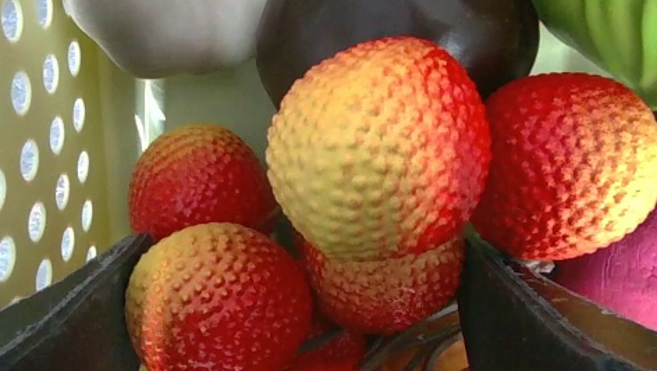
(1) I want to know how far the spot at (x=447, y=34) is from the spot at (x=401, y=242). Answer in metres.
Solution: ~0.042 m.
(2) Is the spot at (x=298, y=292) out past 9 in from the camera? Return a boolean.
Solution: False
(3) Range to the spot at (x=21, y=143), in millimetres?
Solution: ~123 mm.
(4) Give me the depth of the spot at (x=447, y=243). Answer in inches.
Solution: ~4.8 in.
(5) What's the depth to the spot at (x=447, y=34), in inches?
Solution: ~4.5 in.
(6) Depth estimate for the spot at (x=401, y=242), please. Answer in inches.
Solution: ~3.9 in.
